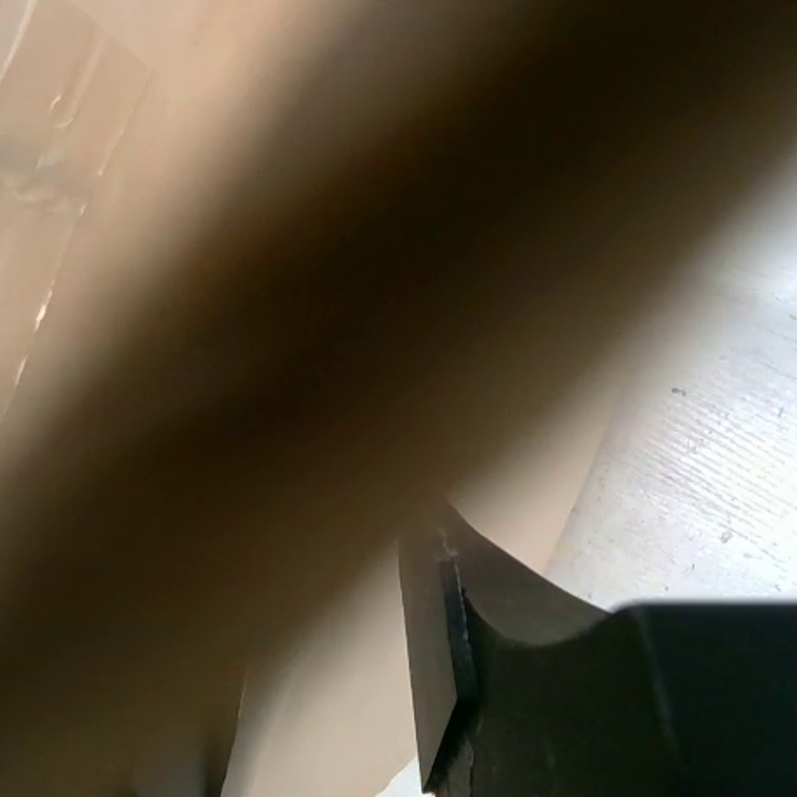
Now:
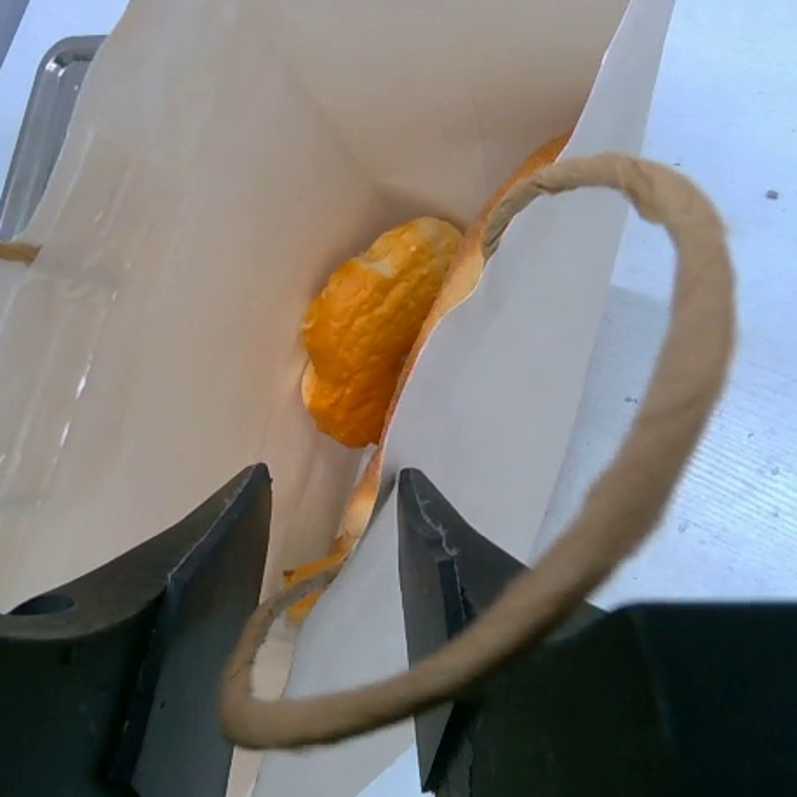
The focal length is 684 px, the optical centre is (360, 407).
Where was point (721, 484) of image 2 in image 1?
[774, 492]
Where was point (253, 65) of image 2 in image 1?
out of view
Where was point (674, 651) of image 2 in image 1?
on the gripper
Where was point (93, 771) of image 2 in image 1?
on the gripper
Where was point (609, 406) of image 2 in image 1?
[654, 396]
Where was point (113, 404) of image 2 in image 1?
[80, 345]
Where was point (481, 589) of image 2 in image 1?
on the gripper
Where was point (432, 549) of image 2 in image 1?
on the gripper
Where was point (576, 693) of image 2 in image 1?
on the gripper
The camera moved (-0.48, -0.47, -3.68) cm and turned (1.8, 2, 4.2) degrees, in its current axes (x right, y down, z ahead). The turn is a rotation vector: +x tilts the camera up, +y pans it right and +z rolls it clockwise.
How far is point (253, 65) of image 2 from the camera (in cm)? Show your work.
Match in image 1: out of view, so can't triangulate
Estimated depth ≈ 21.6 cm
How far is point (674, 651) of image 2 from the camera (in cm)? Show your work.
Match in image 1: it moves with the camera, so can't triangulate
Estimated depth ≈ 3.2 cm
